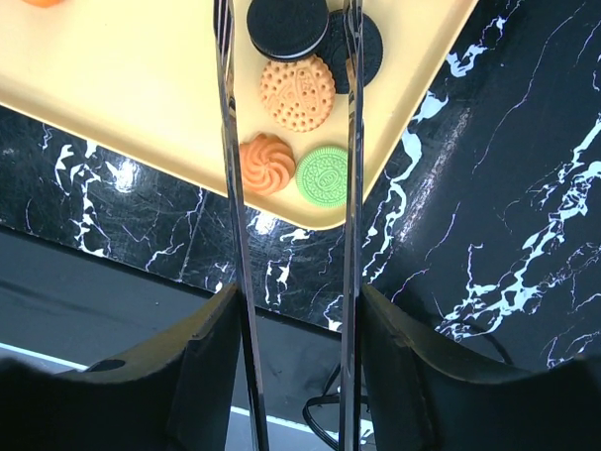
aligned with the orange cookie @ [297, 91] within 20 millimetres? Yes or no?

yes

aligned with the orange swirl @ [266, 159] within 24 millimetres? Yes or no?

no

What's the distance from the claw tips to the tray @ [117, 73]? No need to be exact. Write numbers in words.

one hundred ninety-eight millimetres

